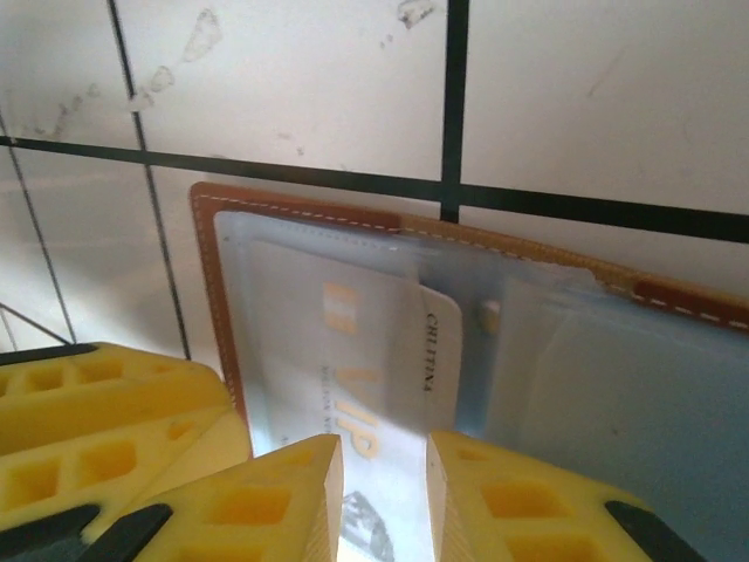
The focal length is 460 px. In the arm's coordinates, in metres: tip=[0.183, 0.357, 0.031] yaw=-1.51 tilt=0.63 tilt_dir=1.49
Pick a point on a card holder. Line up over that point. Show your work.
Card holder: pixel (212, 269)
Going straight down, the gripper lands at: (412, 428)
Offset right in the image ≈ -0.063 m
Offset up in the image ≈ 0.025 m
Image right, in the arm's axes = (cos(yaw), sin(yaw)) = (cos(-1.51), sin(-1.51)) = (0.061, -0.998)
Image up, in the arm's axes = (-sin(yaw), cos(yaw)) = (0.998, 0.061)
Move = offset right × image right + offset up × image up = -0.063 × (0.061, -0.998) + 0.025 × (0.998, 0.061) = (0.021, 0.064) m
Target = tip + move = (0.183, 0.357) + (0.021, 0.064) = (0.204, 0.421) m
Length of the move = √(0.021² + 0.064²) = 0.067 m
Lined up before the move (within 0.02 m)? 0.067 ≥ 0.02, so no
